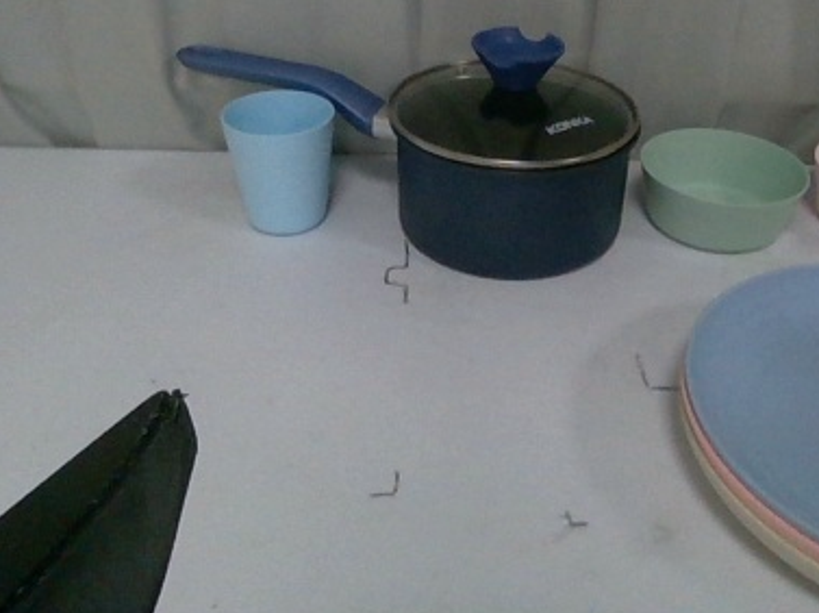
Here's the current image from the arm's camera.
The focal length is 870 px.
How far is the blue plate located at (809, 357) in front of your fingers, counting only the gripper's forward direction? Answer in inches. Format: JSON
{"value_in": 11.9}
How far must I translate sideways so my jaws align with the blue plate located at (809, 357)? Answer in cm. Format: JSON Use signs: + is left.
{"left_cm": -19.4}
